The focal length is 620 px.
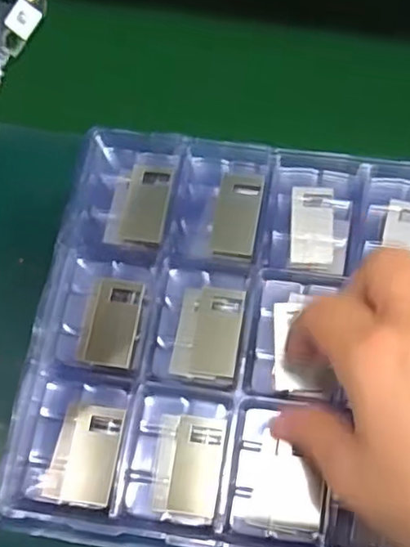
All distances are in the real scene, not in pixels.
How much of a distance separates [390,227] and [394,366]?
0.468 ft

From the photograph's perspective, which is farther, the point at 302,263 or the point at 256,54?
the point at 256,54

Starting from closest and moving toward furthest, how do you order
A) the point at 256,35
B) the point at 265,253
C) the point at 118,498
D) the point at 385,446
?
the point at 385,446
the point at 118,498
the point at 265,253
the point at 256,35

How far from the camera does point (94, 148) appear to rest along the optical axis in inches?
13.41

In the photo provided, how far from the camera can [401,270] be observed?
22.1 centimetres

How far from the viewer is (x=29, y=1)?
0.18 m

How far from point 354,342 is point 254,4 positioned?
0.58 m

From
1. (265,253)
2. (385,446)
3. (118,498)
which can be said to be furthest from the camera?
(265,253)

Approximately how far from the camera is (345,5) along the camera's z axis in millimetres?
713

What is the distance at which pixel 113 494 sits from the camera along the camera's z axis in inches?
10.68

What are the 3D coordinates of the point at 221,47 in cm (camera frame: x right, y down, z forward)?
(2.1, -24.3, 71.2)

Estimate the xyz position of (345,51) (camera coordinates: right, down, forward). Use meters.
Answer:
(0.158, -0.241, 0.711)

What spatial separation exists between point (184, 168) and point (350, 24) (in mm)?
479

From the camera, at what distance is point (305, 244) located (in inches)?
12.53

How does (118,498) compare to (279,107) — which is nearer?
(118,498)

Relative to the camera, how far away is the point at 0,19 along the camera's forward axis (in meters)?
0.19

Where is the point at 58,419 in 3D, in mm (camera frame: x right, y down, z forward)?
(-70, 71, 297)

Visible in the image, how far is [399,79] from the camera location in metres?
0.72

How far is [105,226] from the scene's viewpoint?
1.104 feet

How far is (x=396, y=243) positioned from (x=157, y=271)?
122 millimetres

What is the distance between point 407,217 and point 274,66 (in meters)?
0.44

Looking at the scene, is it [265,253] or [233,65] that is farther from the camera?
[233,65]

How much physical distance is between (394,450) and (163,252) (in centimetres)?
16.6
